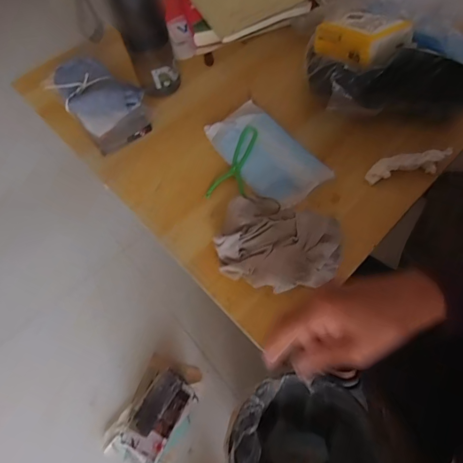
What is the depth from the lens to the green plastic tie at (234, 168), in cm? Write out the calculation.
Edge pixels: (250, 125), (207, 198)
Physical size parallel to the image plane: about 12.9 cm
Size in pixels = sqrt((250 - 207)^2 + (198 - 125)^2) = 85 px
Focal length: about 360 px
Distance = focal length * physical size / size in pixels = 360 * 12.9 / 85 = 54.6 cm
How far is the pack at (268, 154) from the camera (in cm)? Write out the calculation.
Edge pixels: (218, 121), (305, 198)
Physical size parallel to the image plane: about 17.8 cm
Size in pixels = sqrt((305 - 218)^2 + (198 - 121)^2) = 116 px
Distance = focal length * physical size / size in pixels = 360 * 17.8 / 116 = 55.2 cm
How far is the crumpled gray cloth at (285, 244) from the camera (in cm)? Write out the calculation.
Edge pixels: (213, 242), (342, 242)
Physical size parallel to the image plane: about 16.4 cm
Size in pixels = 342 - 213 = 129 px
Distance = focal length * physical size / size in pixels = 360 * 16.4 / 129 = 45.8 cm
